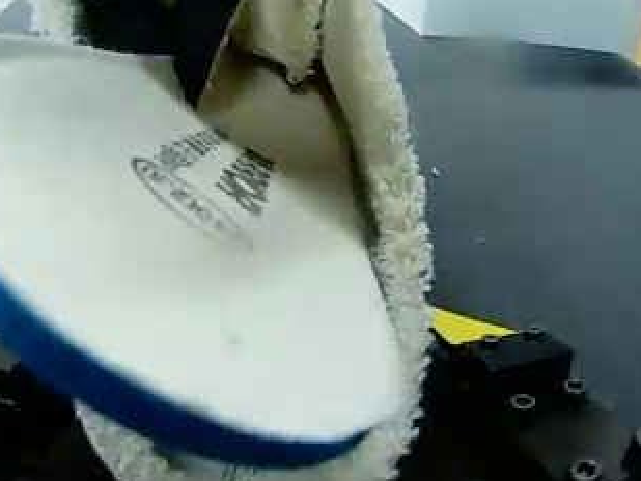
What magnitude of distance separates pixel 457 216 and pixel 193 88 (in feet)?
0.377

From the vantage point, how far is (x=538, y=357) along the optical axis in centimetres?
7.8

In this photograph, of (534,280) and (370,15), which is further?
(534,280)

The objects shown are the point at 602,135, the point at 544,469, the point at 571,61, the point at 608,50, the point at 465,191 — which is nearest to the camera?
the point at 544,469

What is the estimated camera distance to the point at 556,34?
0.353 meters

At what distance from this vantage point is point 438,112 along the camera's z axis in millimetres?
230

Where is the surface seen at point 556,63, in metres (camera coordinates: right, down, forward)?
(0.217, -0.143, 0.324)

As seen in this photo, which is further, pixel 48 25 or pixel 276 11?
pixel 276 11

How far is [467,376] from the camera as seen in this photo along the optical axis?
0.278ft

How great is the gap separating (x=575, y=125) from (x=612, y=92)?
11.6 centimetres

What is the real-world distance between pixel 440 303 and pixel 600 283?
77 millimetres

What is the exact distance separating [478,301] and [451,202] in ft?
0.166

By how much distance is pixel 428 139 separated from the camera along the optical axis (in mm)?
209

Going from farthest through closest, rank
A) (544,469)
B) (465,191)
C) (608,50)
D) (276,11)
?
(608,50) > (465,191) > (276,11) > (544,469)

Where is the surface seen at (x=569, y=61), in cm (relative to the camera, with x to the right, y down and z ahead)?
(24.1, -15.2, 33.6)

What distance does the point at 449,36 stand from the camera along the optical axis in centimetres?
32.4

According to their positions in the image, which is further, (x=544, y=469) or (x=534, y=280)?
(x=534, y=280)

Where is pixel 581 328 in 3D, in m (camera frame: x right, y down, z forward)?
(0.096, 0.036, 0.138)

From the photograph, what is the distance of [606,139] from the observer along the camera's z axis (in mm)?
239

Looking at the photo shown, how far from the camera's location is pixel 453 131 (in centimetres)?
21.8

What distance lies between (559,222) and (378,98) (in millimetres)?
129

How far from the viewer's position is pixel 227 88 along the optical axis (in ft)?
0.383

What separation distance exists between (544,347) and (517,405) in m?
0.015
